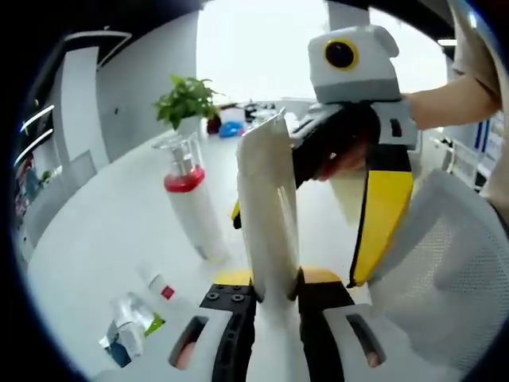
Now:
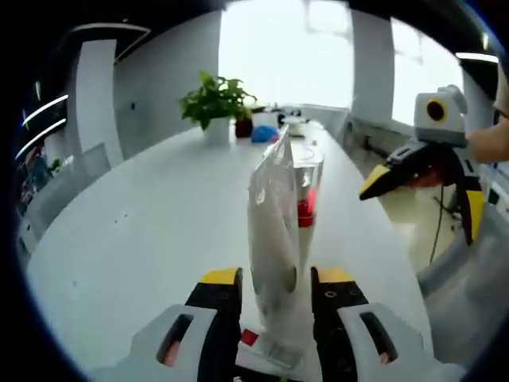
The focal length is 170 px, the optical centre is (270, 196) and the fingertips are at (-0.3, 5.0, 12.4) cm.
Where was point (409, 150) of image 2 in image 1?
[312, 121]
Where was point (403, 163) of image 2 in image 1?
[307, 141]
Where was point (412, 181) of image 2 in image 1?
[329, 165]
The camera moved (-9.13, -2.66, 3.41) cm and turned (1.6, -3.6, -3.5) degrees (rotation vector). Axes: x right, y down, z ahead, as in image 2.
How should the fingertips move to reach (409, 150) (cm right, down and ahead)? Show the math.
Same point in image 1: (312, 121)
Lens distortion: too large to triangulate
Estimated depth ~ 15.3 cm
Right of the camera ~ 17.3 cm
Down from the camera ~ -5.8 cm
From the fingertips = (right, down, depth) - fingertips = (17.3, -5.8, 15.3) - (-0.3, 5.0, 12.4) = (17.6, -10.8, 2.9) cm
If I closed now, would that point be between the fingertips? no
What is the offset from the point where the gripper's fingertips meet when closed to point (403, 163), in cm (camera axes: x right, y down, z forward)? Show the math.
Same point in image 1: (307, 141)
Lens distortion: too large to triangulate
Estimated depth ~ 14.7 cm
Right of the camera ~ 15.2 cm
Down from the camera ~ -3.7 cm
From the fingertips = (right, down, depth) - fingertips = (15.2, -3.7, 14.7) - (-0.3, 5.0, 12.4) = (15.5, -8.7, 2.3) cm
If I closed now, would that point be between the fingertips? no
